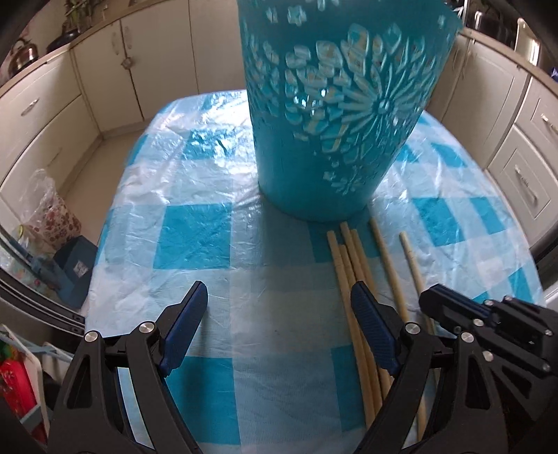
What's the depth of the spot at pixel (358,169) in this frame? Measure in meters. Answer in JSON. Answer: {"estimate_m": 0.108}
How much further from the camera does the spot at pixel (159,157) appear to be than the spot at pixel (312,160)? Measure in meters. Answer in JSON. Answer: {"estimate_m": 0.080}
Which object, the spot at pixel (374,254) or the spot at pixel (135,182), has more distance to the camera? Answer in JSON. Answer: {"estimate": "spot at pixel (135,182)"}
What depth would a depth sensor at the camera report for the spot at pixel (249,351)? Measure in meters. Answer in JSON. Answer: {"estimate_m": 0.103}
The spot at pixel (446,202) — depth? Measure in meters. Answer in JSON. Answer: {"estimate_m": 0.179}
